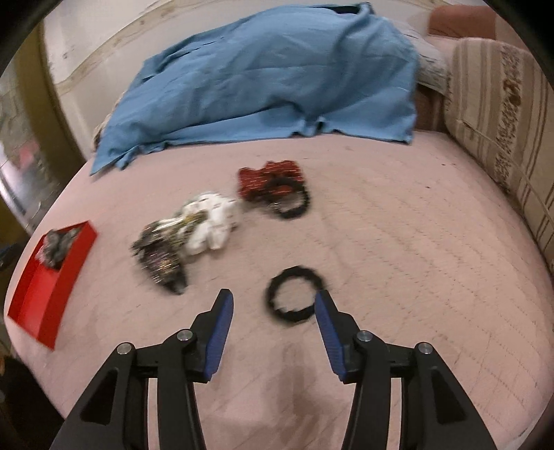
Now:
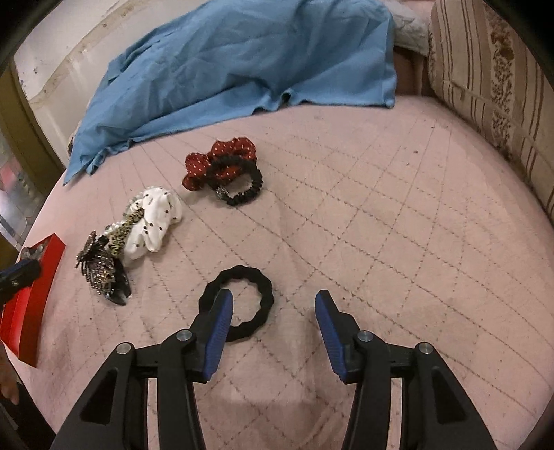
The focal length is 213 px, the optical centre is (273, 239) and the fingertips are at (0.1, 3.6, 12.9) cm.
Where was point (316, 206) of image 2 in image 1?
[352, 226]
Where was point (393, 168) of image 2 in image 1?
[409, 199]
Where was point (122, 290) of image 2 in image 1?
[177, 281]
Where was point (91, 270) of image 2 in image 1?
[150, 260]
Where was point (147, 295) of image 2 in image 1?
[208, 286]
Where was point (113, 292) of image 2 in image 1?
[170, 282]
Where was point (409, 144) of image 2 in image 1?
[422, 179]
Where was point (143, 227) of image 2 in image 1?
[209, 228]
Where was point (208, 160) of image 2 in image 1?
[260, 176]
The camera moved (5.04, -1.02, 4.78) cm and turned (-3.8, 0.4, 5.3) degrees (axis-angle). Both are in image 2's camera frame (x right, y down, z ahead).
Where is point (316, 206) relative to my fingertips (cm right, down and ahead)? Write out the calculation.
Match in image 1: (352, 226)
Lens distortion: too large to triangulate
Depth ≈ 19.0 cm
Right of the camera = (x − centre x) × depth ÷ focal length = (316 − 273) × 19.0 ÷ 213 = 3.8 cm
Down from the camera = (y − centre y) × depth ÷ focal length = (206 − 239) × 19.0 ÷ 213 = -2.9 cm
Offset = (right, down, depth) − fingertips = (3.8, -2.9, 19.0) − (0.1, 3.6, 12.9) = (3.7, -6.5, 6.1) cm
Is that point where the fingertips would close? no
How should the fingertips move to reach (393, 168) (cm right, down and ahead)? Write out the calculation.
Match in image 1: (409, 199)
Lens distortion: too large to triangulate
Depth ≈ 20.3 cm
Right of the camera ≈ 13.6 cm
Down from the camera ≈ -8.0 cm
Offset = (right, down, depth) − fingertips = (13.6, -8.0, 20.3) − (0.1, 3.6, 12.9) = (13.5, -11.6, 7.4) cm
Is that point where the fingertips would close? no
